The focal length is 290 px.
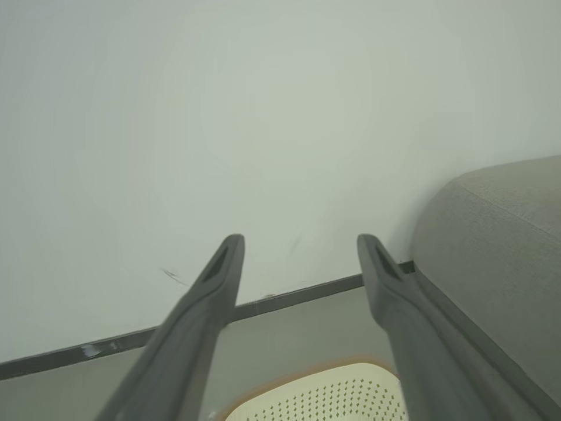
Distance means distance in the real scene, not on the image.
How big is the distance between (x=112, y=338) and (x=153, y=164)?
1.306ft

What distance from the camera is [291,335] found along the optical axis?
627 millimetres

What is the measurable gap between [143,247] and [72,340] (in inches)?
10.36

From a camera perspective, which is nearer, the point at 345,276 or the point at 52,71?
the point at 52,71

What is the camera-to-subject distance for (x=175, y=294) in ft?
1.940

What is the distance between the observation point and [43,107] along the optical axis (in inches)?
14.73

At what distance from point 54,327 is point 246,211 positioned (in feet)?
1.382

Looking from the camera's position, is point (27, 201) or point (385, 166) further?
point (385, 166)

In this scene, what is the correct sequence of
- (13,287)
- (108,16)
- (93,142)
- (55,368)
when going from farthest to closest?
(55,368)
(13,287)
(93,142)
(108,16)

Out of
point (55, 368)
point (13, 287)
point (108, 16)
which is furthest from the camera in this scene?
point (55, 368)

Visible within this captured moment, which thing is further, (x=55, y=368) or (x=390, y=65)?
(x=55, y=368)

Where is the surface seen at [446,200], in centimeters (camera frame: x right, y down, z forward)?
(33.7, -2.0, 54.6)

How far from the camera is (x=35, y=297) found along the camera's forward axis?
514 mm

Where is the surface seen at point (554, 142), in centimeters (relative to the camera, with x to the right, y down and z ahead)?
(70.3, -17.5, 64.2)

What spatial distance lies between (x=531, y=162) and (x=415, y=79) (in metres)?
0.324

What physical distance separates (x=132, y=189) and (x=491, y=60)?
0.685 m

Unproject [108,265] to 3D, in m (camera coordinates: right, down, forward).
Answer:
(-0.298, 0.097, 0.520)

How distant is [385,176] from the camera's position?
0.575 metres

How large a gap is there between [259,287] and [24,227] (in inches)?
16.58

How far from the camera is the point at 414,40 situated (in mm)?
440

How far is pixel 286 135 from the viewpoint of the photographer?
1.560ft

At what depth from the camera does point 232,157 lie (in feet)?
1.552

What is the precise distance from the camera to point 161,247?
527 millimetres
